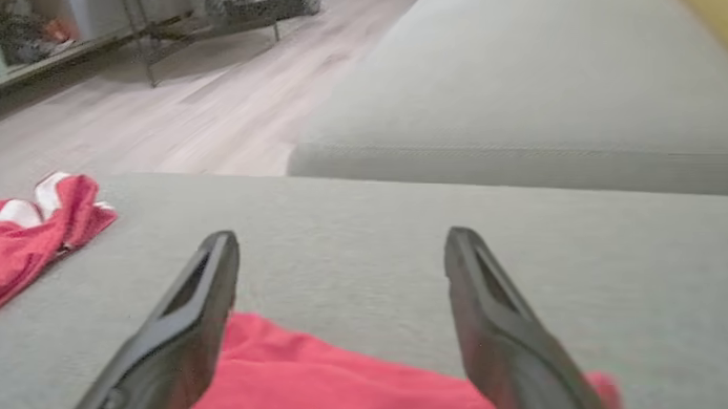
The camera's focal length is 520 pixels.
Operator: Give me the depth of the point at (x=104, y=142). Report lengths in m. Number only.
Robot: 1.658
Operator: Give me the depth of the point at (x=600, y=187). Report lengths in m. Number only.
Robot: 0.510
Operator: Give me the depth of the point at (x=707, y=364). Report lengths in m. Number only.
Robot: 0.246
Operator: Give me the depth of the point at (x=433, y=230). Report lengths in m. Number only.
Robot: 0.362
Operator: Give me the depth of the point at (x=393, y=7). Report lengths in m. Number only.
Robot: 2.658
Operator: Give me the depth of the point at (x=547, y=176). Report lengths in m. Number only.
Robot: 0.522
